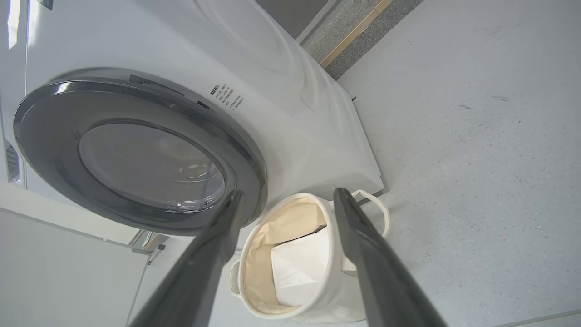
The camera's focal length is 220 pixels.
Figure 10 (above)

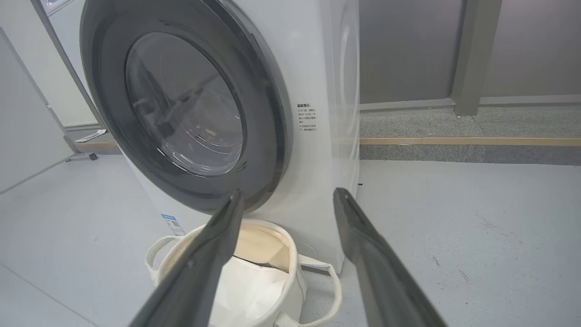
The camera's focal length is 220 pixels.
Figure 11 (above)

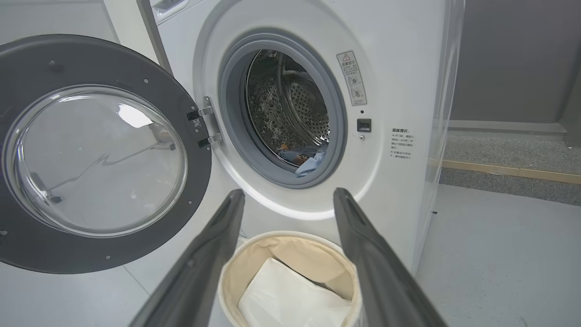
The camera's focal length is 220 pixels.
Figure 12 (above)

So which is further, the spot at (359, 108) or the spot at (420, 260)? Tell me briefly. the spot at (420, 260)
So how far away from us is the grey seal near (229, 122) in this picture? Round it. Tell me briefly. Approximately 0.58m.
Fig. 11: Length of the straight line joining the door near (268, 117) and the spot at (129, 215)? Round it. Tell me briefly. 1.06m or so.
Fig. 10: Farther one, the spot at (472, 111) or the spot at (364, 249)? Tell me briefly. The farther one is the spot at (472, 111).
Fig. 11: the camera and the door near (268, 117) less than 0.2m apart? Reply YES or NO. NO.
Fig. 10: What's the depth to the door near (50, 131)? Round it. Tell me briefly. I'd say 0.39m.
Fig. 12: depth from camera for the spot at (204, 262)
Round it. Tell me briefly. It's roughly 0.07m from the lens.
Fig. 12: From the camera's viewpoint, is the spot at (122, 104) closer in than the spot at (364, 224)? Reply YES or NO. NO.
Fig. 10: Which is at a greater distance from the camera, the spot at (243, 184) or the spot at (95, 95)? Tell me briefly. I'd go with the spot at (243, 184).
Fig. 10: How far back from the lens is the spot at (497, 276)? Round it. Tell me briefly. Its depth is about 0.36m.
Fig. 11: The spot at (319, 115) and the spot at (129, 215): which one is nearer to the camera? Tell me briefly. The nearer one is the spot at (319, 115).
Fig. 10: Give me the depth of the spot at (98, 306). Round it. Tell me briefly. It's roughly 1.68m from the lens.
